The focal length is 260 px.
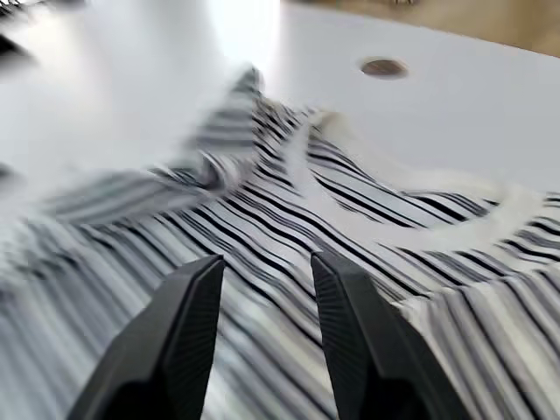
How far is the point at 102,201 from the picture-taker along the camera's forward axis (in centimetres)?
17.7

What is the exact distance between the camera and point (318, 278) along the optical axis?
0.330ft

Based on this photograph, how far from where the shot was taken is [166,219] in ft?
0.569

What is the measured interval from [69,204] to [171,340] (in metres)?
0.174

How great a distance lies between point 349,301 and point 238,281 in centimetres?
9.3

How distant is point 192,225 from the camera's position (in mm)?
172

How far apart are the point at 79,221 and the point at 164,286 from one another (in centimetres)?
13.9

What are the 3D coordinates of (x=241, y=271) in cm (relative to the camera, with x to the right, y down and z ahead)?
(-2.1, 2.5, 15.2)

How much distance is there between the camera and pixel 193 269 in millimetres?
80

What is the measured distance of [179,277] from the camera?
76mm

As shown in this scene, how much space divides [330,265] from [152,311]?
0.173 feet

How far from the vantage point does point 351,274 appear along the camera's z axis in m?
0.076

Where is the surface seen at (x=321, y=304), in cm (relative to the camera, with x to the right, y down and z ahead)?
(1.6, 2.7, 9.7)

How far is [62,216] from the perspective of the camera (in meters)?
0.174

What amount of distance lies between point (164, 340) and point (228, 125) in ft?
0.637

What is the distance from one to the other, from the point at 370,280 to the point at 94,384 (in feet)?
0.218

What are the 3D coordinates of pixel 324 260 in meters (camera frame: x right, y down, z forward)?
(0.017, 0.011, 0.096)

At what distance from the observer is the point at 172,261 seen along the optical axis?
0.158m
